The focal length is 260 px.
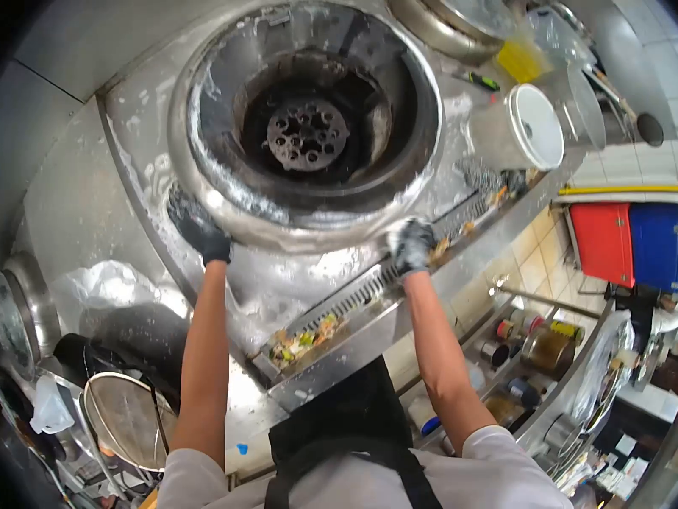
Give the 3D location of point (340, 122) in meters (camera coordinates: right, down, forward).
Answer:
(-0.001, -0.327, 0.589)

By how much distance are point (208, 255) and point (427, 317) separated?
15.54 inches

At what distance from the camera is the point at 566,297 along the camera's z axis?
176.8 centimetres

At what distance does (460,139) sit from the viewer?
56.0 cm

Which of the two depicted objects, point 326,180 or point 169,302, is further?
point 326,180

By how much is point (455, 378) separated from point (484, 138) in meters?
0.53

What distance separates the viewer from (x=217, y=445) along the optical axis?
23.3 centimetres

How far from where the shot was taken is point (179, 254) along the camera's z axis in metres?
0.46

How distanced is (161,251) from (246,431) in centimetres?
148.1

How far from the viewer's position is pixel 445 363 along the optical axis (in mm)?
369

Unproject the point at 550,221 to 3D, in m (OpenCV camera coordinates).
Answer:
(1.769, -0.293, 1.646)

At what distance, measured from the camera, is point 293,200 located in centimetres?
36.9

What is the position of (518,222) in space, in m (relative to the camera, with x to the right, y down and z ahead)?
(0.473, -0.089, 0.566)

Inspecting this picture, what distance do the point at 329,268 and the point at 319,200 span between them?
195 mm

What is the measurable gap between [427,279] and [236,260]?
0.37 meters

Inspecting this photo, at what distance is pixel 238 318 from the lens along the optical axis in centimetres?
50.9

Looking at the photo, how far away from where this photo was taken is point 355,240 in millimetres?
453

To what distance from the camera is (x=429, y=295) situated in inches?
16.51

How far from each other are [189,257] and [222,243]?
0.11 metres
